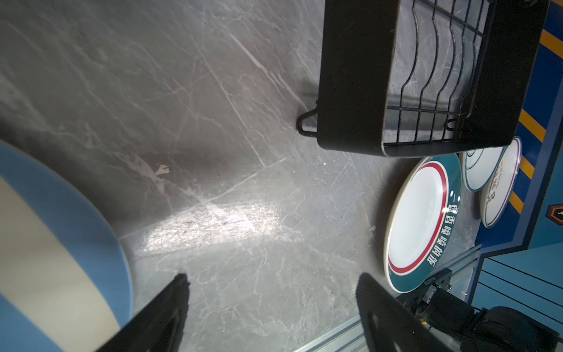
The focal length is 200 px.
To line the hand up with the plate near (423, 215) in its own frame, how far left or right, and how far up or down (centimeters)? 24.8cm to the right; 11.6cm down
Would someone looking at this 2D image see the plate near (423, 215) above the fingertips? yes
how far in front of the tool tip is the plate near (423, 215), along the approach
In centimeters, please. 19.5cm
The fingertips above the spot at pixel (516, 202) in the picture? no
